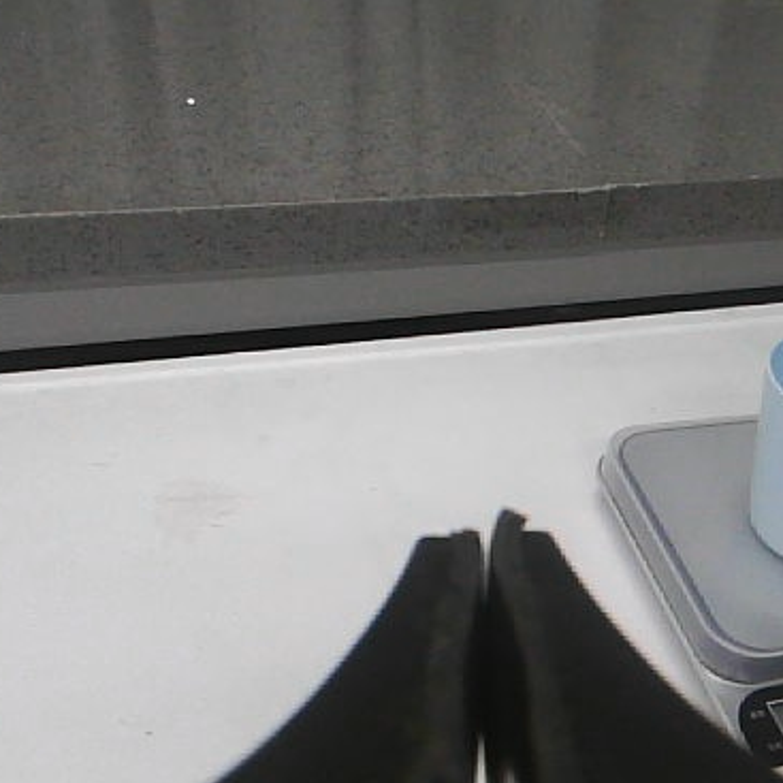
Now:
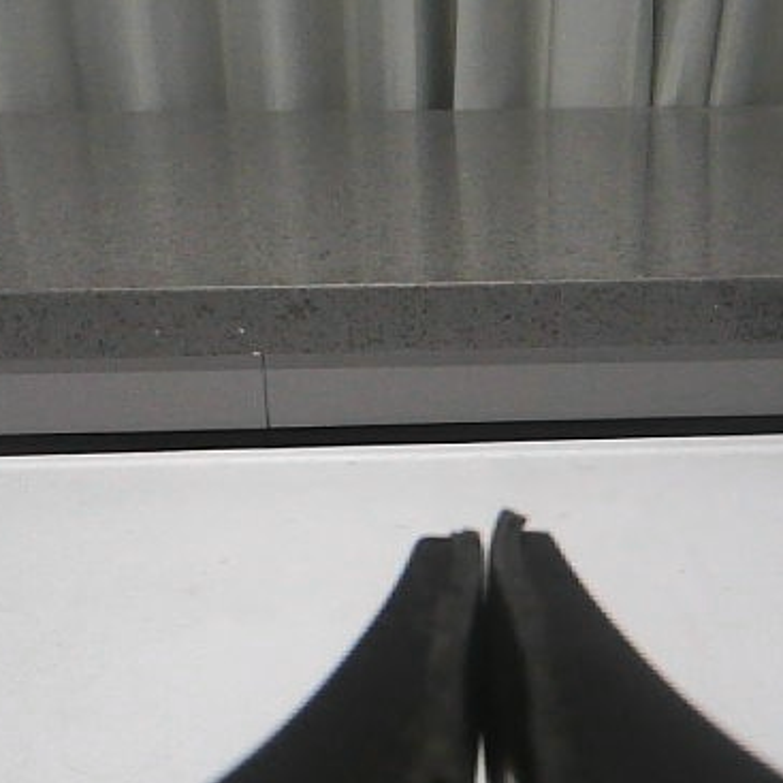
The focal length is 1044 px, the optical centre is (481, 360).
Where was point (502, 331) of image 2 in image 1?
[195, 255]
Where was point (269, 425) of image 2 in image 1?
out of view
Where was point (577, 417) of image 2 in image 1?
[277, 326]
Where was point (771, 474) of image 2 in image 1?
[455, 377]
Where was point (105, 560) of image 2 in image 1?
out of view
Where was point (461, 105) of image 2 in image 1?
out of view
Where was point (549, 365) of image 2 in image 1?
[246, 281]
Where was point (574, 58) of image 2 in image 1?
out of view
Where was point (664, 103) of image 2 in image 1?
out of view
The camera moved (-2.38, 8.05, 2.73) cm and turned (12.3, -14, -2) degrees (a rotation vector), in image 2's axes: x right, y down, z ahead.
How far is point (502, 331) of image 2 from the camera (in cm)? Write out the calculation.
Match in image 1: (195, 255)
Lens distortion: small
Corrected for the turn = (195, 255) rotated by (-12.3, 14, 2) degrees = (457, 476)
Disparity in y = 476 − 331 = 145 px
Pixels from centre = 476 − 360 = 116 px
Depth = (focal length × move down − pixels from centre × move ahead) ÷ disparity = (1044 × 8.05 − 116 × 2.73) ÷ 145 = (8404.2 − 316.68) ÷ 145 = 8087.52 ÷ 145 = 55.8 cm
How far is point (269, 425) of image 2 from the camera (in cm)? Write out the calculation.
Match in image 1: out of view, so can't triangulate
Estimated depth ≈ 59.1 cm
